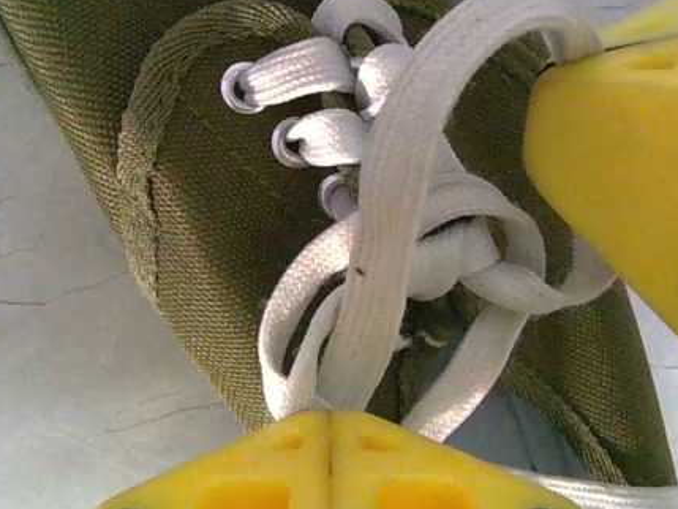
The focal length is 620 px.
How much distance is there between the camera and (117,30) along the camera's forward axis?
0.10 meters

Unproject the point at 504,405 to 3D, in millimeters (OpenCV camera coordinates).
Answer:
(33, 30, 125)

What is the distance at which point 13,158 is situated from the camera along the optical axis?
12.7 cm

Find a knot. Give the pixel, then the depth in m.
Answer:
(440, 261), 0.085 m

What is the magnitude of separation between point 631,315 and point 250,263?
0.09 m

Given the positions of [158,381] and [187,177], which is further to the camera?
[158,381]

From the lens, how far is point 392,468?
0.245 feet

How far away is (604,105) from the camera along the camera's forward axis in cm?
6.6

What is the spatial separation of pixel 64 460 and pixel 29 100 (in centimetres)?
7.7

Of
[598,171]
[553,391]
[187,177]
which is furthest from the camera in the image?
[553,391]

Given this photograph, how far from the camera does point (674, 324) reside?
69 mm

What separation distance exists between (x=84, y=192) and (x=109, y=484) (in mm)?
65

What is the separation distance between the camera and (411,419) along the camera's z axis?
3.94 inches

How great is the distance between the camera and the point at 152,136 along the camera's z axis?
0.294 feet

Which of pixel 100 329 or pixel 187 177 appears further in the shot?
pixel 100 329

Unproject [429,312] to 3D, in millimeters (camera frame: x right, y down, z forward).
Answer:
(15, 9, 103)

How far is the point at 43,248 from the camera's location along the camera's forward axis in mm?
131
